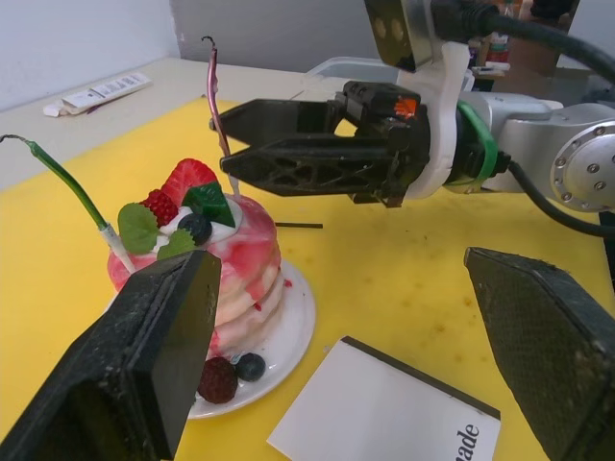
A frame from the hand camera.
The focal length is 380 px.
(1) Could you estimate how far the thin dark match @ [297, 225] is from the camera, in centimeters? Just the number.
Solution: 30.0
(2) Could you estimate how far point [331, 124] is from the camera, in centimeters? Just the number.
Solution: 20.5
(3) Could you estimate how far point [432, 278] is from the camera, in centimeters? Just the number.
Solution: 25.2
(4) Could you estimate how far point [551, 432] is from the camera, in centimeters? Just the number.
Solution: 6.8
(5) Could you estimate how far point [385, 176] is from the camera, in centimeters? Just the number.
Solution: 19.0
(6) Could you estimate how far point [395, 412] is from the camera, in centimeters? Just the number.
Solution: 17.6
